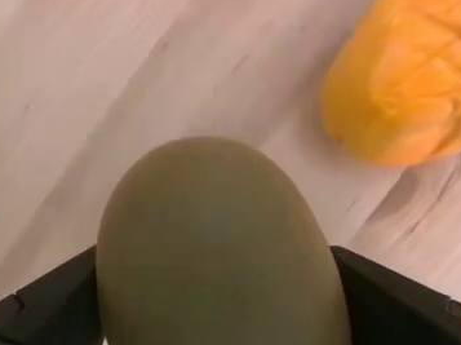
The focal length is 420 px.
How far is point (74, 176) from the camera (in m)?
0.143
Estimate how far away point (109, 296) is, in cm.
8.8
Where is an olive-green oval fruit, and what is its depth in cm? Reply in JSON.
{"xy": [222, 297], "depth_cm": 8.0}
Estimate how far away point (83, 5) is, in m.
0.141
